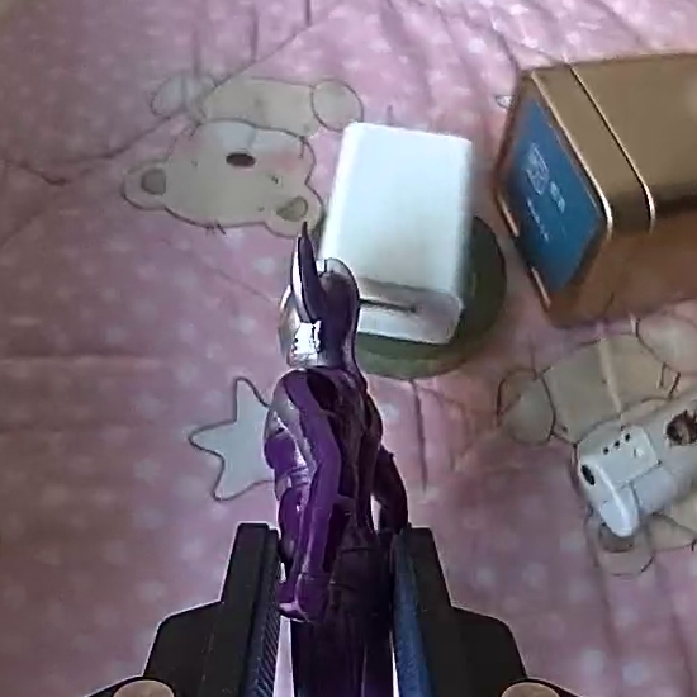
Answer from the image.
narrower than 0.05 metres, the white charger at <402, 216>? yes
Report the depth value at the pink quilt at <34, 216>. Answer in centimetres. 19.3 centimetres
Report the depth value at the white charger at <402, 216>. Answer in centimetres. 15.8 centimetres
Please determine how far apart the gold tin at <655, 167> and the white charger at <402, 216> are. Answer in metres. 0.053 metres
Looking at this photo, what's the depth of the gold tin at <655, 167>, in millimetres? 146 millimetres
